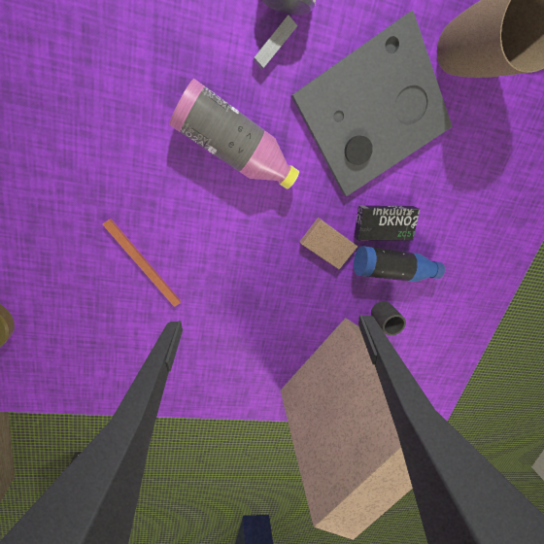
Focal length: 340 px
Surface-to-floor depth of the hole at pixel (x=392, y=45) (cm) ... 0.9
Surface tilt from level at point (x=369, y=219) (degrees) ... 0
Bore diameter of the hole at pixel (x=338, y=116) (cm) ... 1.6
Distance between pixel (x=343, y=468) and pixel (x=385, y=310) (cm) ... 26.6
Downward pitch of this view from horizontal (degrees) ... 64
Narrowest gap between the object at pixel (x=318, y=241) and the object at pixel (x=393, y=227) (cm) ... 0.9
